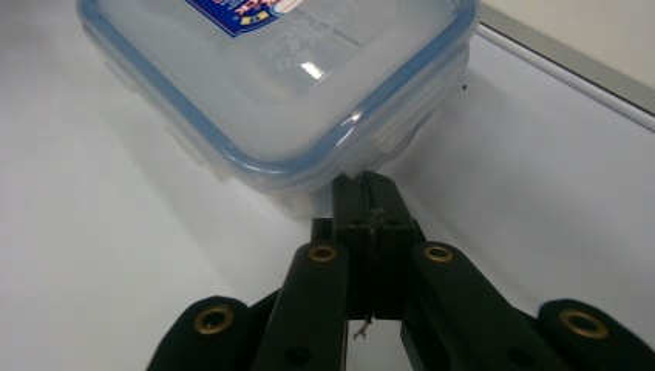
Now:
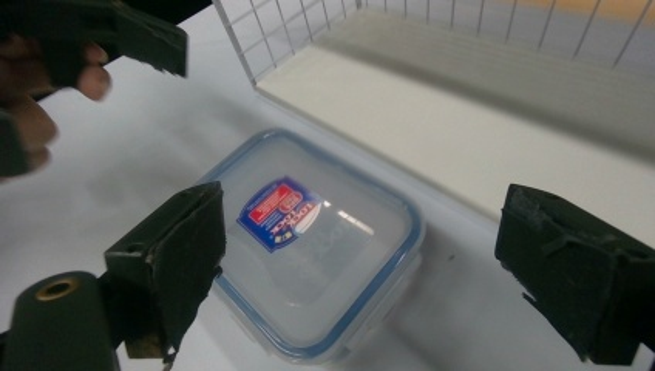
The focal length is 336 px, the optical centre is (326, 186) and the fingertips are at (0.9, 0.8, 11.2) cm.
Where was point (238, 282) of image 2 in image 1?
[182, 81]
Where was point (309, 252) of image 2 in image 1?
[294, 37]
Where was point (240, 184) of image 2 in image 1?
out of view
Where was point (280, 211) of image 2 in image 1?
out of view
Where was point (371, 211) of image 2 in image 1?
out of view
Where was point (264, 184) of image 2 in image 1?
out of view
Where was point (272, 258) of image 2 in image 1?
[234, 45]
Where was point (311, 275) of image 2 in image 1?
[295, 66]
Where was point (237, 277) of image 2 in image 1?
[180, 76]
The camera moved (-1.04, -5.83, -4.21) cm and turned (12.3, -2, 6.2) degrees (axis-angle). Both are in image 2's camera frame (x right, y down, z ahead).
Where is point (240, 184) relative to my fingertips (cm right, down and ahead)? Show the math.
In image 1: out of view, so can't triangulate
Estimated depth: about 19.1 cm
Right of the camera = (x - centre x) * depth / focal length = (240 - 326) * 19.1 / 336 = -4.9 cm
Down from the camera = (y - centre y) * depth / focal length = (184 - 186) * 19.1 / 336 = -0.1 cm
Offset = (right, down, depth) - fingertips = (-4.9, -0.1, 19.1) - (0.9, 0.8, 11.2) = (-5.8, -0.9, 7.9) cm
Between the fingers? no
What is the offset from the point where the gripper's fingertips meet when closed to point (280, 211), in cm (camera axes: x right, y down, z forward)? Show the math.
In image 1: out of view, so can't triangulate
Estimated depth: about 17.2 cm
Right of the camera = (x - centre x) * depth / focal length = (280 - 326) * 17.2 / 336 = -2.4 cm
Down from the camera = (y - centre y) * depth / focal length = (211 - 186) * 17.2 / 336 = 1.3 cm
Offset = (right, down, depth) - fingertips = (-2.4, 1.3, 17.2) - (0.9, 0.8, 11.2) = (-3.3, 0.5, 6.0) cm
Between the fingers? no
